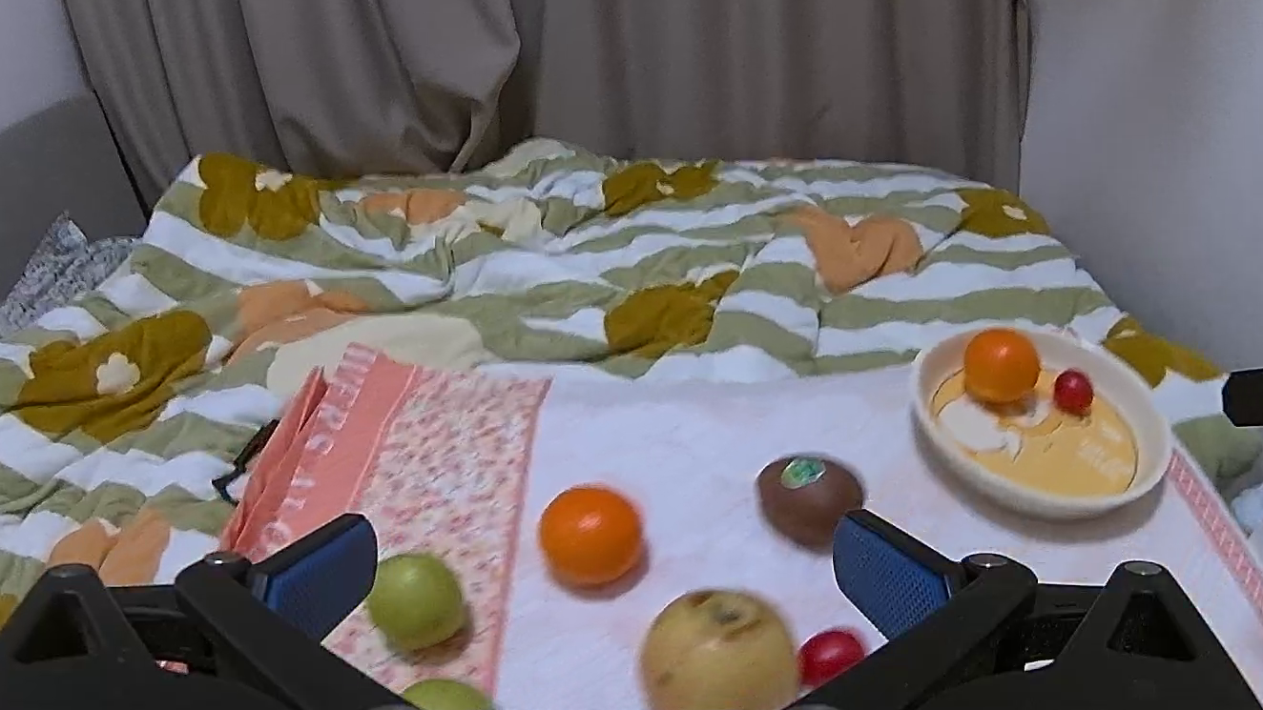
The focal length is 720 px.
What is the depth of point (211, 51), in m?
1.301
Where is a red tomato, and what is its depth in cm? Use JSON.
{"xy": [833, 654], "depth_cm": 30.0}
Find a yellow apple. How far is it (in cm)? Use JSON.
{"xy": [718, 654], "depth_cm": 27.2}
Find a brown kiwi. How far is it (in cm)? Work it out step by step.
Location: (811, 499)
Opposite edges: (777, 533), (834, 459)
Size in the image = √((834 − 777)² + (533 − 459)²) = 93 px
Real size ≈ 5.2 cm
Distance = focal length × real size / size in the image = 720 × 5.2 / 93 = 40.3 cm
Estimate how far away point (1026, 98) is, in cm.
125.7
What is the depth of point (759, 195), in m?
1.206
